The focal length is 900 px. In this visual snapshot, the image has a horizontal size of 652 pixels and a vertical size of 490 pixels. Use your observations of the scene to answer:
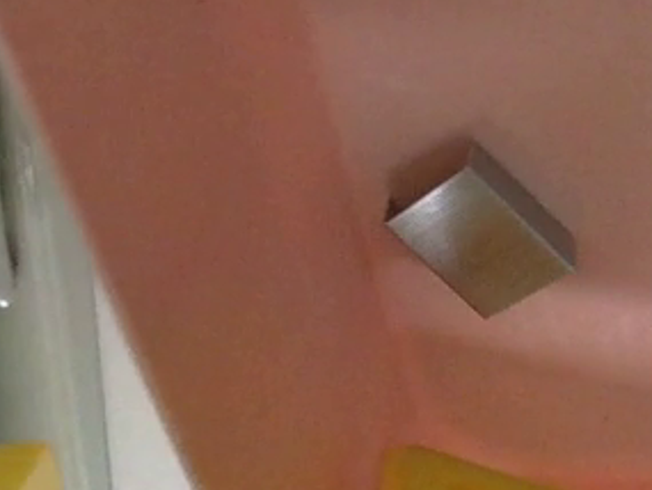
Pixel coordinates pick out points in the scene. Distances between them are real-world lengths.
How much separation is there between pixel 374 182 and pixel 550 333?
0.029 m

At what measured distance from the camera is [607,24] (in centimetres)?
9.2

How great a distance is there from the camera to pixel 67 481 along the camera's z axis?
0.469 ft

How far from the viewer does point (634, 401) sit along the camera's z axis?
11.9 centimetres

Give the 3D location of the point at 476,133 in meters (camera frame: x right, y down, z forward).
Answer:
(0.016, -0.012, 0.101)

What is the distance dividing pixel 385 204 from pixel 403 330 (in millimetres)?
19

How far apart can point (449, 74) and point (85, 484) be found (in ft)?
0.297

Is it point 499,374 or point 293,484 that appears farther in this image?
point 499,374

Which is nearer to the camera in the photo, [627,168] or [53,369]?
[627,168]

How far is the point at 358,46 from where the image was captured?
0.097 metres

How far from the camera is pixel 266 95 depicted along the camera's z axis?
8.8 cm

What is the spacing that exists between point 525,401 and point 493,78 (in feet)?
0.150

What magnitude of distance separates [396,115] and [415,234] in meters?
0.014

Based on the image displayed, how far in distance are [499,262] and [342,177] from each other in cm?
2.0

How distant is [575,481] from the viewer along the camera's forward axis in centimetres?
12.6

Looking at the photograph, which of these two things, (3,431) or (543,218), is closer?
(543,218)

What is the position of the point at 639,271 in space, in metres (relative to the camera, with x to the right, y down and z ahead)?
(0.035, 0.003, 0.108)

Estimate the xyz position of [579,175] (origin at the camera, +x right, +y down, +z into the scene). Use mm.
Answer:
(27, -8, 102)

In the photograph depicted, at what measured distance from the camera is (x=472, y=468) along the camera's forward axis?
89 millimetres

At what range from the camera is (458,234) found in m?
0.104

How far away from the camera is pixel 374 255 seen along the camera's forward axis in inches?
4.40
